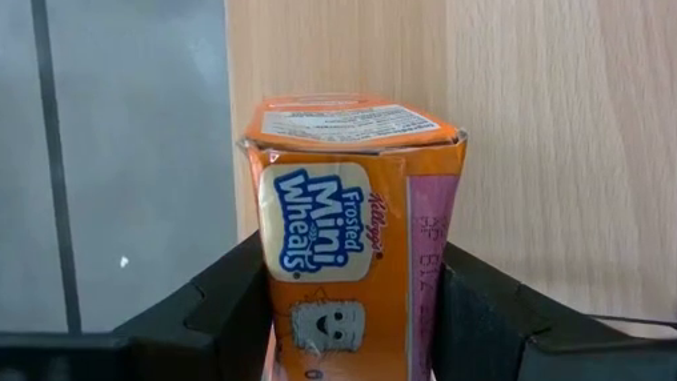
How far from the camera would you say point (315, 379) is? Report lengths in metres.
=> 0.086
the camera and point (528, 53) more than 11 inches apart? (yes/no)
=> no
